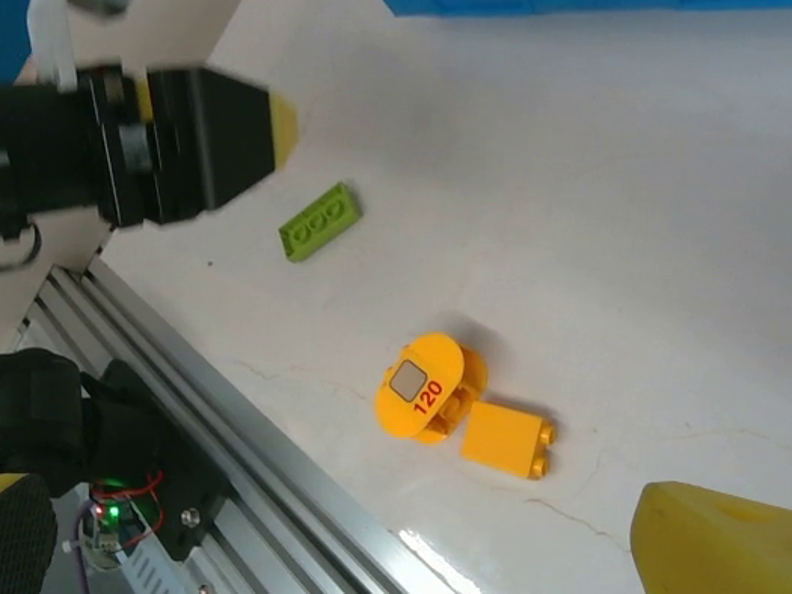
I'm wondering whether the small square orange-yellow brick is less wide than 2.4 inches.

Yes.

